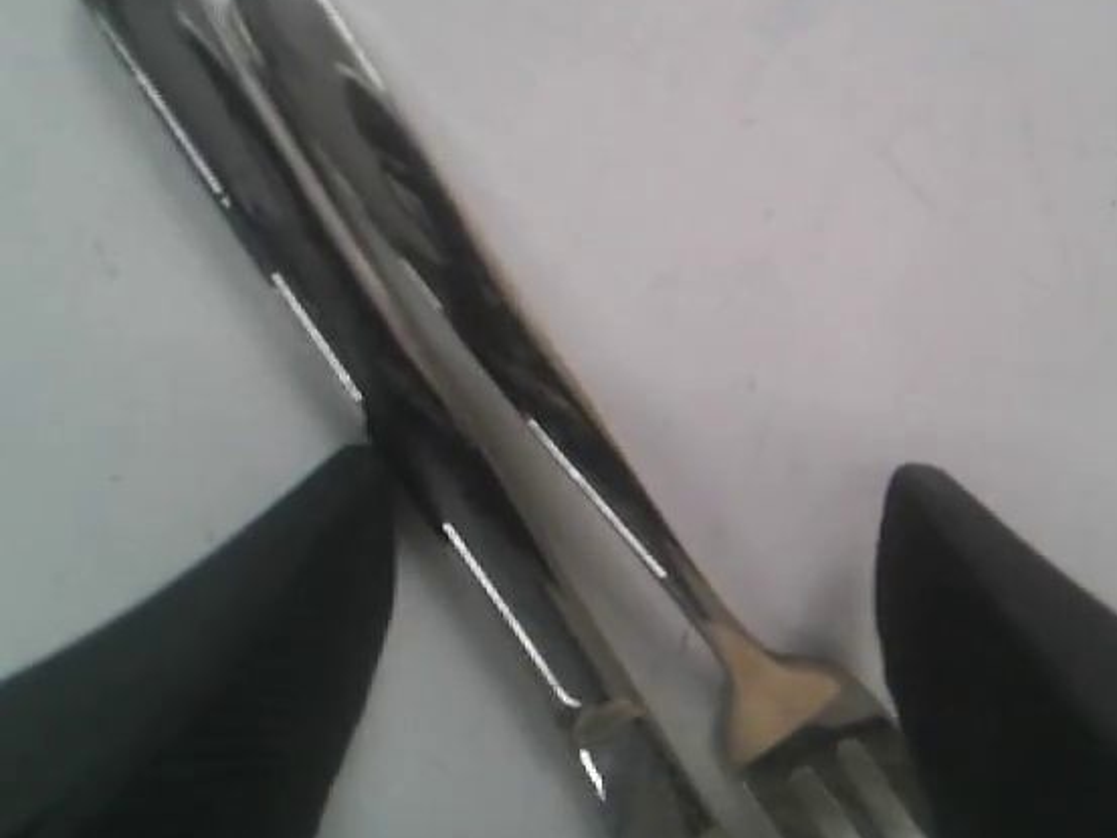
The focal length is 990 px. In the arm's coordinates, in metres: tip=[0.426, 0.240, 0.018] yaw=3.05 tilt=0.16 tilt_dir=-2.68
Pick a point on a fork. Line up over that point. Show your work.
Fork: pixel (810, 740)
Spot straight below the gripper: (641, 545)
Gap right in the image ≈ 0.024 m
Gap up in the image ≈ -0.029 m
Image right, in the arm's axes = (cos(yaw), sin(yaw)) = (cos(3.05), sin(3.05)) = (-0.996, 0.091)
Image up, in the arm's axes = (-sin(yaw), cos(yaw)) = (-0.091, -0.996)
Move = gap right × image right + gap up × image up = 0.024 × (-0.996, 0.091) + (-0.029) × (-0.091, -0.996) = (-0.021, 0.031) m
Target = tip + move = (0.426, 0.240) + (-0.021, 0.031) = (0.405, 0.271) m
Length of the move = √((-0.021)² + 0.031²) = 0.037 m
Lined up to begin with (within 0.02 m)? 0.037 ≥ 0.02, so no
